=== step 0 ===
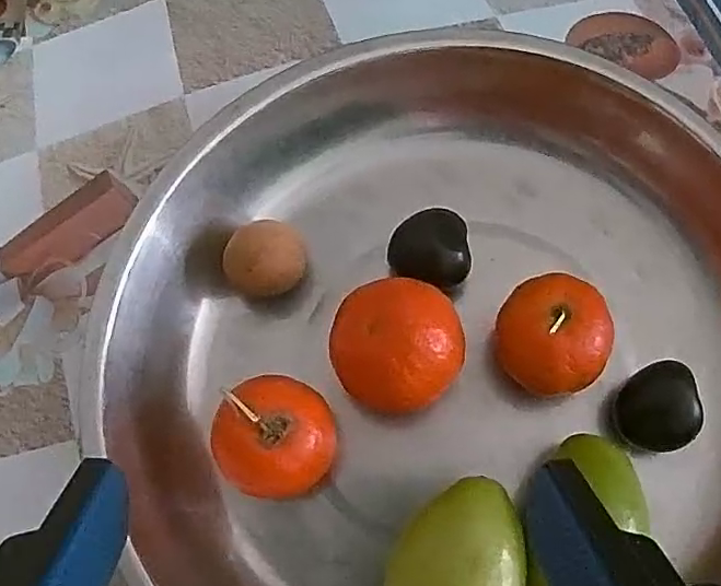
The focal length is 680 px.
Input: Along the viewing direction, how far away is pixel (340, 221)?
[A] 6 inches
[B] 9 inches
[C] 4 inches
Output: B
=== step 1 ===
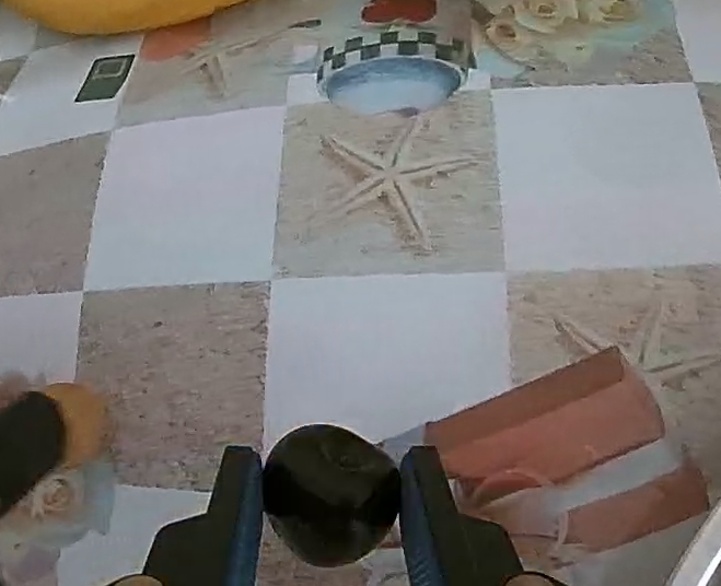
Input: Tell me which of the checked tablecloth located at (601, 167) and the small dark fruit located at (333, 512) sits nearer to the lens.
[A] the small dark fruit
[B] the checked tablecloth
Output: A
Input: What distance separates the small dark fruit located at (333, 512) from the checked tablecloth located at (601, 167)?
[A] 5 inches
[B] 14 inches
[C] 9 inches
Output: A
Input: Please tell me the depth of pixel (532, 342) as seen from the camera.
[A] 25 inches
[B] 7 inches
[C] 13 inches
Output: B
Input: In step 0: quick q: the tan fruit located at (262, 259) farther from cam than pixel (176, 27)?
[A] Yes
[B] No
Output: B
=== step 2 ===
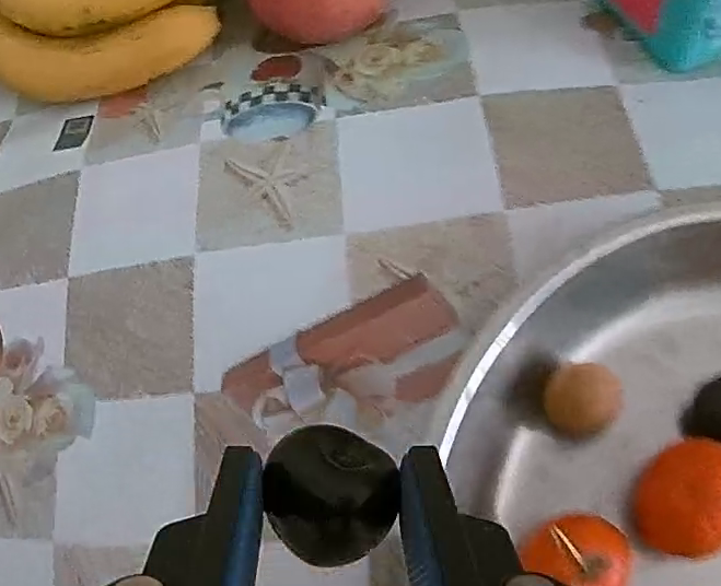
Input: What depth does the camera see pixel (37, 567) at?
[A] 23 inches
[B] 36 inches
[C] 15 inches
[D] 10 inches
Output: D
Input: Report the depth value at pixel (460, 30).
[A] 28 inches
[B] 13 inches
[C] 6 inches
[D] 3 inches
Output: B
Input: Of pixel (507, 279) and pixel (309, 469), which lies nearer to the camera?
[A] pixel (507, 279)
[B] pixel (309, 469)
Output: B
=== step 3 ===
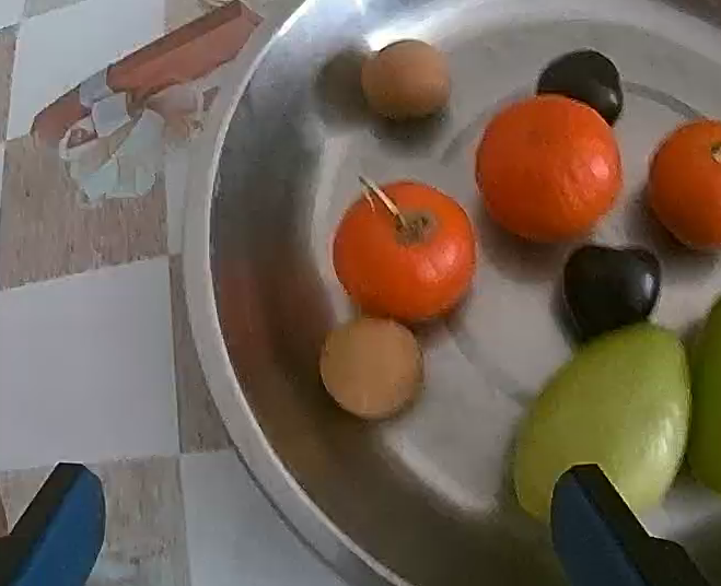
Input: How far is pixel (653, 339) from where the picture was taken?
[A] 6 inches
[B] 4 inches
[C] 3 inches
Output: A
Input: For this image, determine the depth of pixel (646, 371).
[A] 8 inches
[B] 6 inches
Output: B
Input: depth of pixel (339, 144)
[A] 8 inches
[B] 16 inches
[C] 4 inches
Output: A
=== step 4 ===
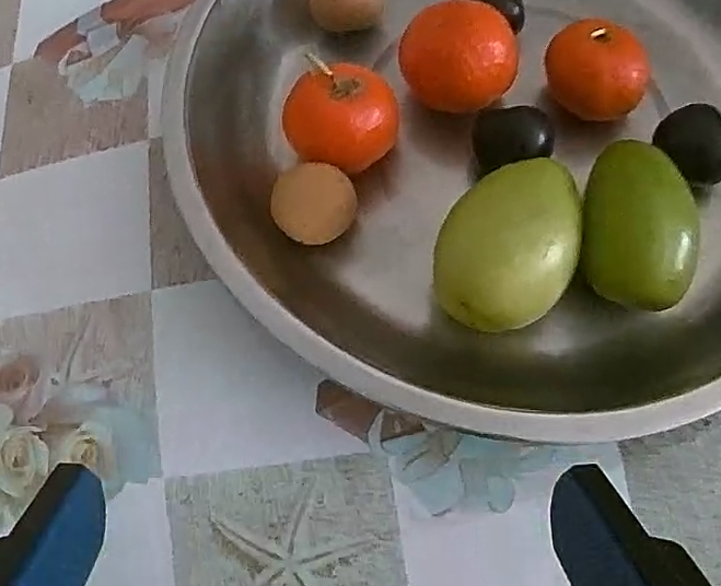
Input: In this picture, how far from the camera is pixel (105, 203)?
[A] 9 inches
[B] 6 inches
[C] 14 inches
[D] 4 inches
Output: A
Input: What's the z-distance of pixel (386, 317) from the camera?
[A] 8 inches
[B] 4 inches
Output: A
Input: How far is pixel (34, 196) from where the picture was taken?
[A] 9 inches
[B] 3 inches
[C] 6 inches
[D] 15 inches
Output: A
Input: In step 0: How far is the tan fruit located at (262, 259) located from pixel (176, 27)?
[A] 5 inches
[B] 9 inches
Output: A
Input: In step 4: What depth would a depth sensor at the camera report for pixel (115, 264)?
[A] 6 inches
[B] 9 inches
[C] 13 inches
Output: B
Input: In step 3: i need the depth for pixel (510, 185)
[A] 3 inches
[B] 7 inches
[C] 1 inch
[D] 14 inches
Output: B
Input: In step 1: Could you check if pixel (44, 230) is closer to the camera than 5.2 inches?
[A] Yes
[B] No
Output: B
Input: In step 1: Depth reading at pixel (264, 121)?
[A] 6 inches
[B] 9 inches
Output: B
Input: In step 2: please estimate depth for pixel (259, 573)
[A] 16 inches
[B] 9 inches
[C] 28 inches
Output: B
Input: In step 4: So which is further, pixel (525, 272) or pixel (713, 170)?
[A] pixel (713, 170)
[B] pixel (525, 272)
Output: A
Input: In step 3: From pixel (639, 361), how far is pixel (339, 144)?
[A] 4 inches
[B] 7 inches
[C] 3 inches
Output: A
